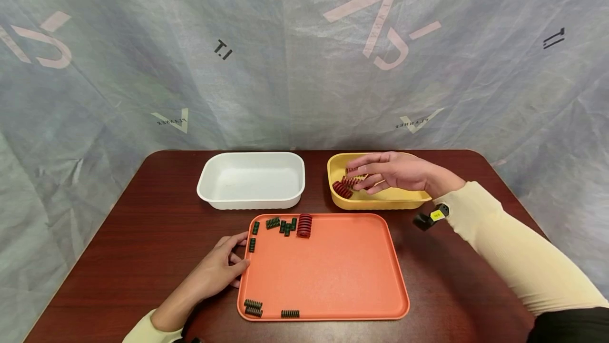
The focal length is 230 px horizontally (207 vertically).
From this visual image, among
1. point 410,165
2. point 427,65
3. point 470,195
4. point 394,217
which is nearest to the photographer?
point 470,195

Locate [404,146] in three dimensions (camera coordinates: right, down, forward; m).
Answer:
(0.306, -0.084, 0.680)

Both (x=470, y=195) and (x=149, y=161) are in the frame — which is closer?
(x=470, y=195)

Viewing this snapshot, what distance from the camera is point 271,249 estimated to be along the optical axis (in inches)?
18.37

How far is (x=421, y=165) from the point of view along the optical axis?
0.37 metres

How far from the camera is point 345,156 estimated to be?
22.74 inches

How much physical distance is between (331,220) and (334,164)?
0.16m

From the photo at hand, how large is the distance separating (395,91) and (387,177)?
0.21 metres

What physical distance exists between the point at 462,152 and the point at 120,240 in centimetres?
94.0

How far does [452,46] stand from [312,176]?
42.4 cm

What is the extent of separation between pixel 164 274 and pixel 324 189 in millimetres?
401

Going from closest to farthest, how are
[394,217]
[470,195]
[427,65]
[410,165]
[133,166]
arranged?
1. [470,195]
2. [410,165]
3. [427,65]
4. [394,217]
5. [133,166]

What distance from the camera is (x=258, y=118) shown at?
1.884 ft

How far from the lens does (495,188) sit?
61.0 centimetres

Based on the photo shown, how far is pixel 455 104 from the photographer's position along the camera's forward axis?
0.55m

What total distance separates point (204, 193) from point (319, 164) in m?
0.32

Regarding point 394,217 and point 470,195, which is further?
point 394,217

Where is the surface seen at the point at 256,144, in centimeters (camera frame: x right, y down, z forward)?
(-13.9, -8.9, 66.0)

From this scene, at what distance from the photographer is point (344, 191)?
549 mm

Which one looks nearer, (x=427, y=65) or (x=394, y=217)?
(x=427, y=65)

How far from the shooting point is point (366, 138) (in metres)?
0.64

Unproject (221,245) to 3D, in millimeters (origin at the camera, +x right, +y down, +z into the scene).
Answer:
(-155, 156, 425)

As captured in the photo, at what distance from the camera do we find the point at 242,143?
649 millimetres
